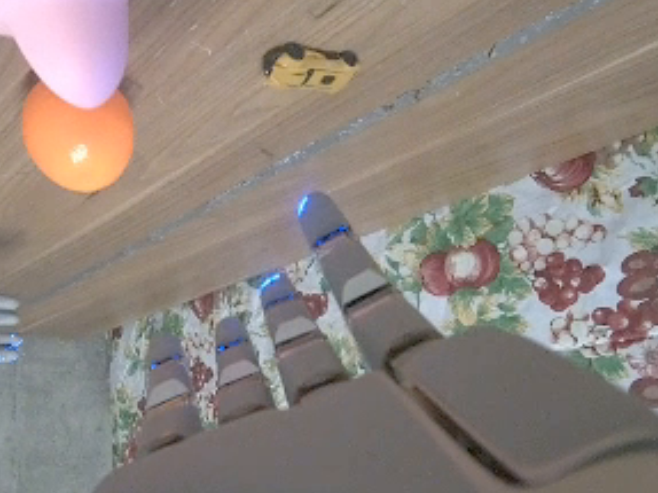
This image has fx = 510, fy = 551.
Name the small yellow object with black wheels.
A toy car
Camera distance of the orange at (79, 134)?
The camera is 308 mm from the orange at (79, 134).
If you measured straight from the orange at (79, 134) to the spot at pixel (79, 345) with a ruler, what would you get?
Best guess: 863 mm.
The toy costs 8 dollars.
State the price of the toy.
8 dollars
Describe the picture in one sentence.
A robotic hand with glowing blue lights is held above a wooden surface and a fruit-patterned cloth, with a small toy car, a round orange object and a pink object nearby.
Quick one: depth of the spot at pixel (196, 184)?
The camera is 516 mm from the spot at pixel (196, 184).
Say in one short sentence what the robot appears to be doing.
The robot seems to be reaching its hand over a table with small objects on it.
